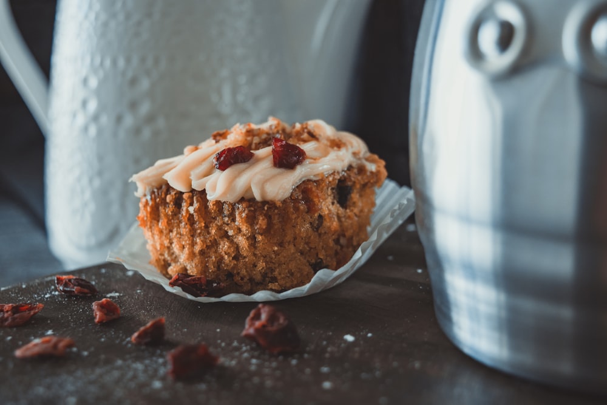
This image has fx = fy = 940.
> How long is the swirl of frosting at [254, 169] in actual size? Answer in a sentence.
The span of the swirl of frosting at [254, 169] along its longest direction is 6.4 cm.
> In actual size, not how it looks in the picture, is the frosted muffin at [258, 205] or the dried cranberry piece on table at [45, 347] bigger? Answer in a sentence.
Between the dried cranberry piece on table at [45, 347] and the frosted muffin at [258, 205], the bigger item is the frosted muffin.
> Checking: how far is the dried cranberry piece on table at [45, 347] from my camera right now? Answer in a sentence.
From the lens, the dried cranberry piece on table at [45, 347] is about 21.9 cm away.
> What depth does the camera see the frosted muffin at [258, 205] at? Answer in a sentence.
In this image, the depth of the frosted muffin at [258, 205] is roughly 24.5 cm.
